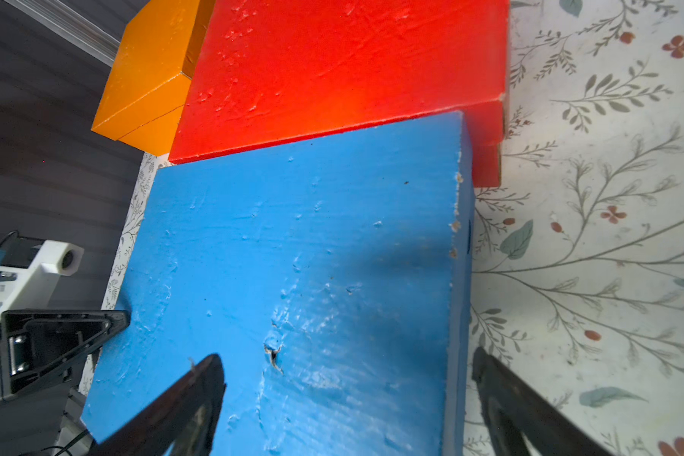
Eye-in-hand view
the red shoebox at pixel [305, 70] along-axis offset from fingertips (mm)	173
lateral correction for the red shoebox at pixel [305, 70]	left
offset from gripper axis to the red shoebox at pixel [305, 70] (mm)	41 to the left, then 99 up
